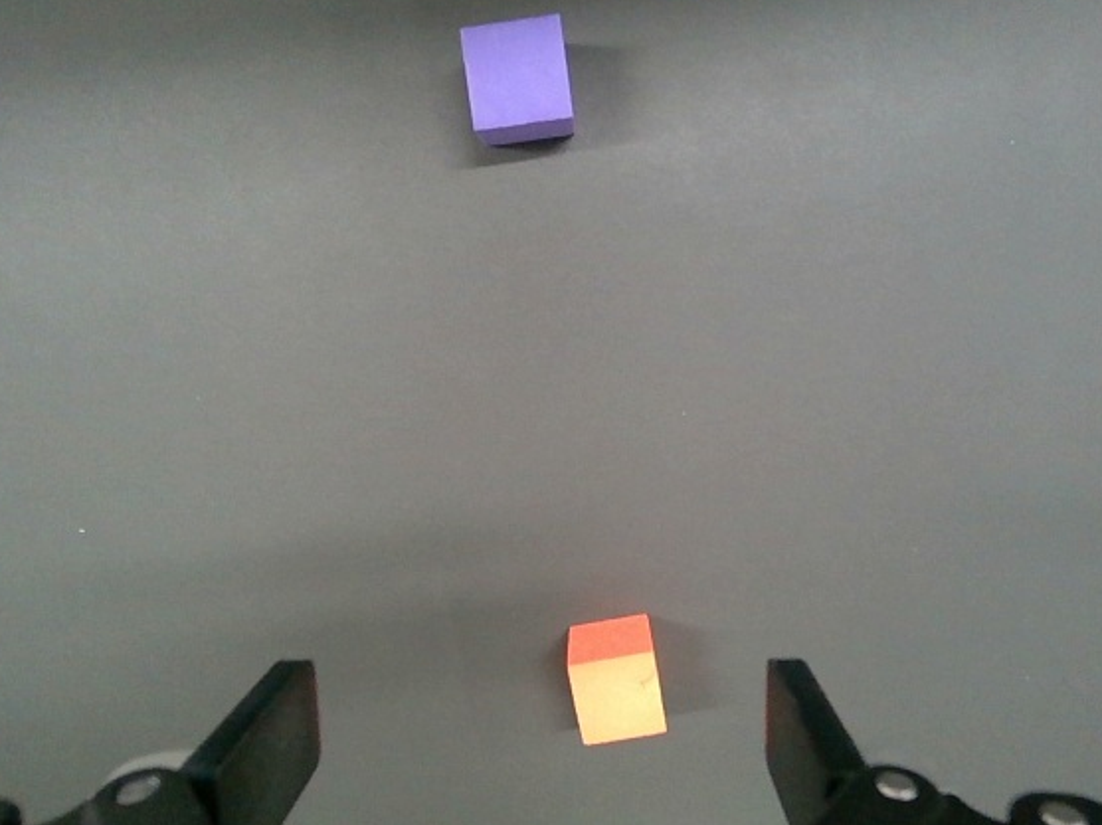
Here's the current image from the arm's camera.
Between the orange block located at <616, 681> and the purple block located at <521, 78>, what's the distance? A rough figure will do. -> 16 inches
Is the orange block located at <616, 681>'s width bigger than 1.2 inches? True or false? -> True
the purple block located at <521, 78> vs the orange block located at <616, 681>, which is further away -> The orange block
